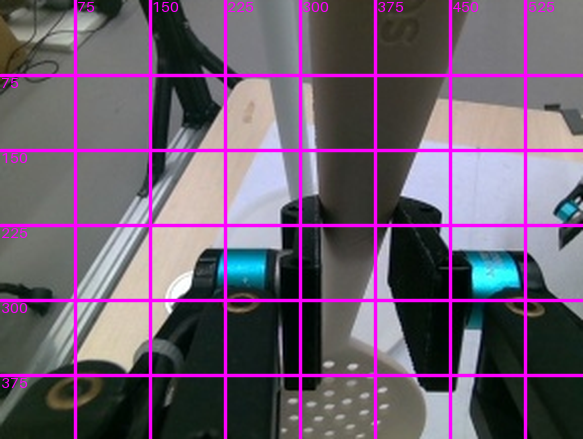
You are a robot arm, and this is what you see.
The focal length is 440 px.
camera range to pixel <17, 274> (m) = 1.2
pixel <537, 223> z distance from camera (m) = 0.4
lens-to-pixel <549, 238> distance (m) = 0.4
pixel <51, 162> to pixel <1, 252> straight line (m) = 0.3
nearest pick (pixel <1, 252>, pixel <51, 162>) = pixel <1, 252>
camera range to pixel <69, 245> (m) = 1.3
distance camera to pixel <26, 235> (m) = 1.3
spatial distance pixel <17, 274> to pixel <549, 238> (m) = 1.3
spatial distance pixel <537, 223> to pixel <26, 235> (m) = 1.4
